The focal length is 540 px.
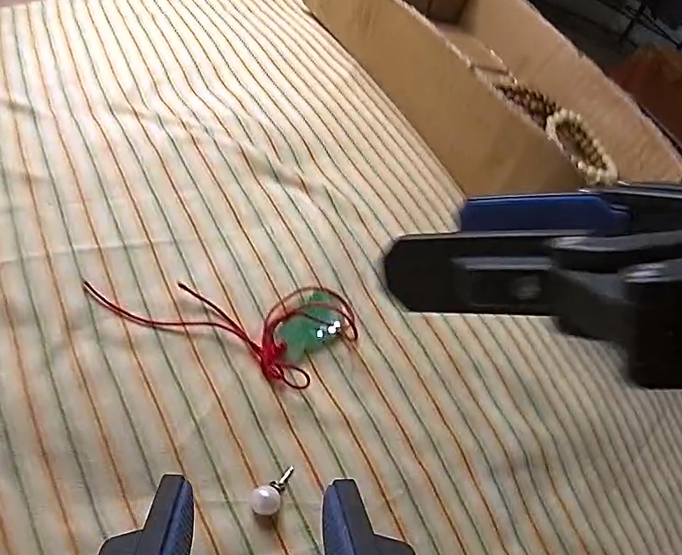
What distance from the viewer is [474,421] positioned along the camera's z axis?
196 millimetres

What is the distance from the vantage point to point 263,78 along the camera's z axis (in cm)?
28.7

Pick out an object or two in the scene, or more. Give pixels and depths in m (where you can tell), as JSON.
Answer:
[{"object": "white pearl earring", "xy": [265, 503], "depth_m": 0.146}, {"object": "box", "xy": [393, 29], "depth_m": 0.289}, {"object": "red cord", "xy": [272, 356]}]

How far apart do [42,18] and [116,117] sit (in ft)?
0.385

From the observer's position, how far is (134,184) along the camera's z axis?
205mm

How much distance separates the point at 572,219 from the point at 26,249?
0.188 metres

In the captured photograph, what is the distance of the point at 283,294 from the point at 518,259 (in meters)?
0.103

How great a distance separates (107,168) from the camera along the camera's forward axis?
20.6 cm

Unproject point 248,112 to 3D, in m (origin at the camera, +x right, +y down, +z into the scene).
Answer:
(-0.044, -0.083, 0.260)

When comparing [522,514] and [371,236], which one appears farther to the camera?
[371,236]

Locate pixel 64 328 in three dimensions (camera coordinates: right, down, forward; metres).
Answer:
(-0.088, 0.015, 0.158)

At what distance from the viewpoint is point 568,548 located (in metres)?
0.181

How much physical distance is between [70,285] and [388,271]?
10.9cm

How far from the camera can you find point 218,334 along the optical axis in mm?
179

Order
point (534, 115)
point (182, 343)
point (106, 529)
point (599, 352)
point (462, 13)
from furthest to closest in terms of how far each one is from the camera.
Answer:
1. point (462, 13)
2. point (534, 115)
3. point (599, 352)
4. point (182, 343)
5. point (106, 529)

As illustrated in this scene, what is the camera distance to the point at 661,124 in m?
1.478

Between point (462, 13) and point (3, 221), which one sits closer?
point (3, 221)

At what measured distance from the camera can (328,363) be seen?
0.616 feet
